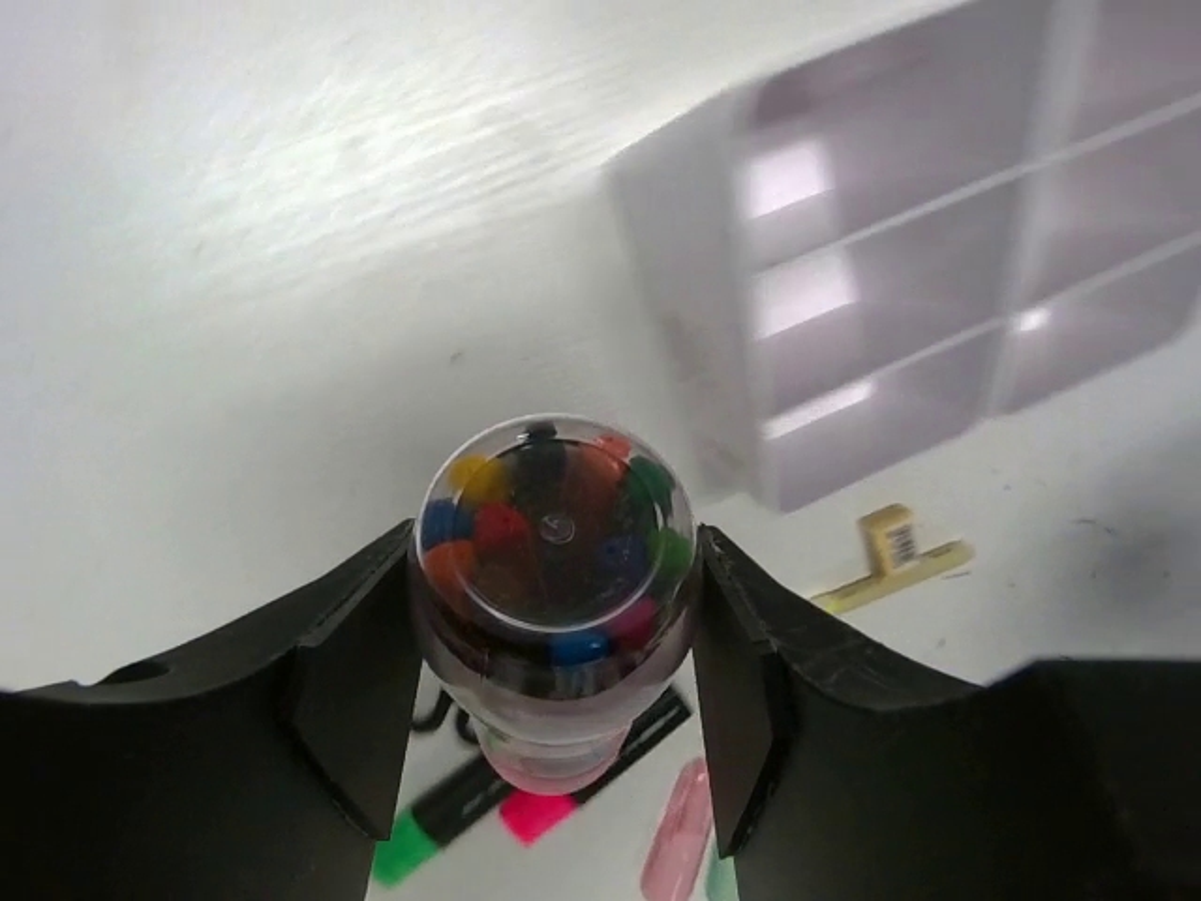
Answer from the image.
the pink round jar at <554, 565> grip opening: 0.045 m.
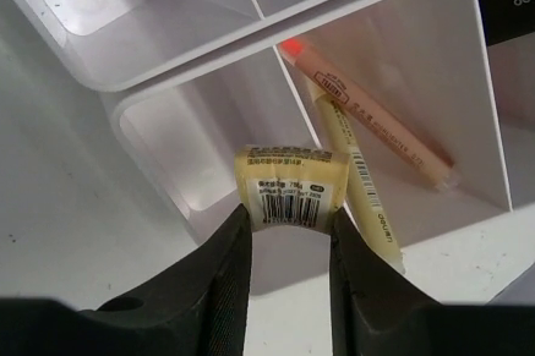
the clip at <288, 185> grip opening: 0.031 m.
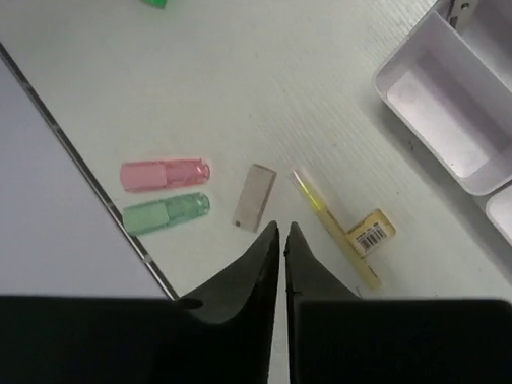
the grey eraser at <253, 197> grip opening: 0.022 m.
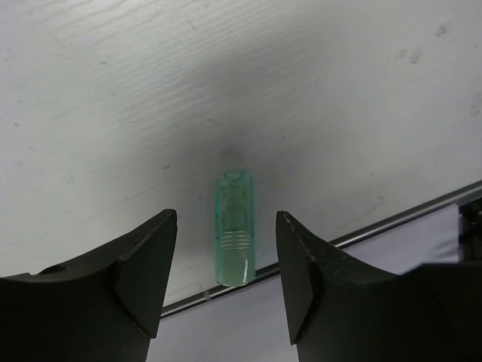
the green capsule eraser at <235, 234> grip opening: 0.023 m.
